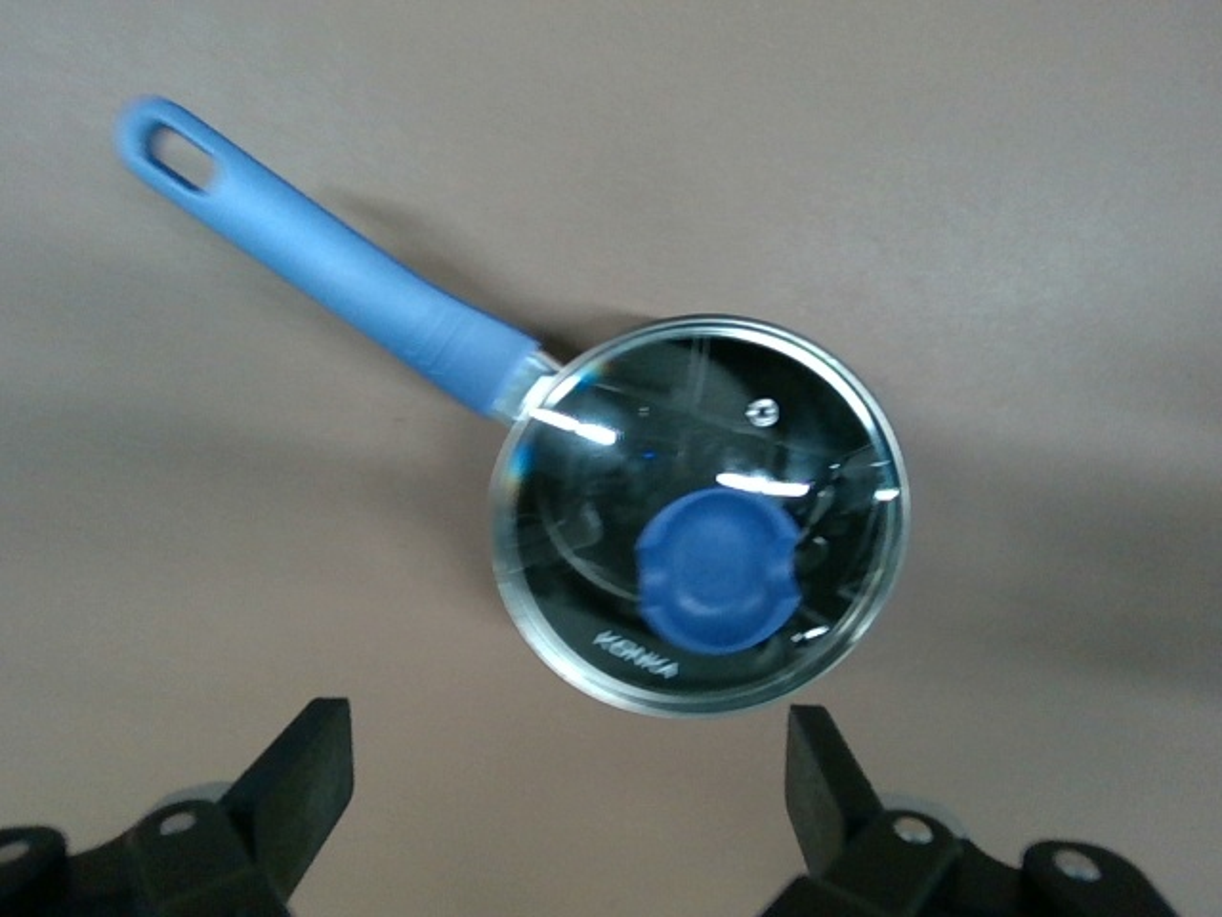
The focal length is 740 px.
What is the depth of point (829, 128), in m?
0.352
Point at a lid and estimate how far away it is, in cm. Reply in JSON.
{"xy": [749, 511], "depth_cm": 25.4}
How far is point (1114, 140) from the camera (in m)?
0.358
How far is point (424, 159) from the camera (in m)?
0.348
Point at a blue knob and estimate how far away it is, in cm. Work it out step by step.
Position in the image: (715, 554)
Edge pixels: (715, 488), (720, 654)
Size in the image = √((720 − 715)² + (654 − 488)²) = 166 px
Real size ≈ 5.7 cm
Distance = focal length × real size / size in the image = 740 × 5.7 / 166 = 25.4 cm
